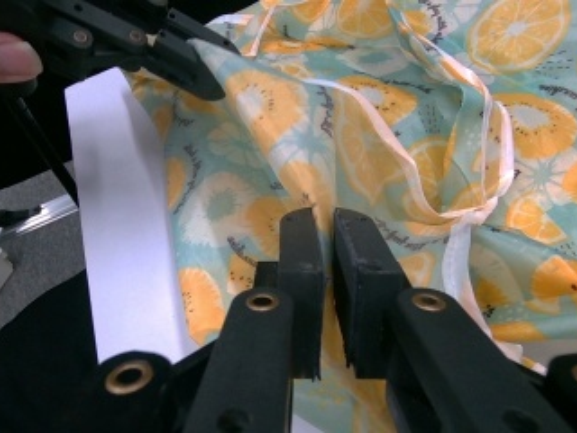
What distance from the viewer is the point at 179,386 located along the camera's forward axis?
0.203 ft

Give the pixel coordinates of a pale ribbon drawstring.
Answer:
[419,199]

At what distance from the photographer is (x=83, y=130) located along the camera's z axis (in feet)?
1.016

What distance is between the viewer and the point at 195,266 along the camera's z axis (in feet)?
0.600

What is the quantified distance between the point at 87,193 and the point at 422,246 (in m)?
0.219

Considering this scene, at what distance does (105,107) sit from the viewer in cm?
32.5

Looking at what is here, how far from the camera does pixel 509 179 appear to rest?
0.557 feet

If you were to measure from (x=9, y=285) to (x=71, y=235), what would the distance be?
201 millimetres

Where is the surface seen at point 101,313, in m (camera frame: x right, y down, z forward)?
(-0.098, 0.051, 0.205)

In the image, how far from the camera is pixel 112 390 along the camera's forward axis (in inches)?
2.15

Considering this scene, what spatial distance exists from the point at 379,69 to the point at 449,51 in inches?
1.99

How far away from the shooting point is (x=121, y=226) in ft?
0.783

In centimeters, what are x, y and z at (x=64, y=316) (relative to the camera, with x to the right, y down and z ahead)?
(-18.7, 8.4, 32.6)

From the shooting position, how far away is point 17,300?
1033mm

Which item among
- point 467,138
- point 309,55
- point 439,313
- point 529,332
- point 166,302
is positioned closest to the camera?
point 439,313

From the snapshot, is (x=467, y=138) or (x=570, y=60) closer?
(x=467, y=138)

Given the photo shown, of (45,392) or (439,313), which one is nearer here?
(439,313)

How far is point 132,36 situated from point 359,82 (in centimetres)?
12.0
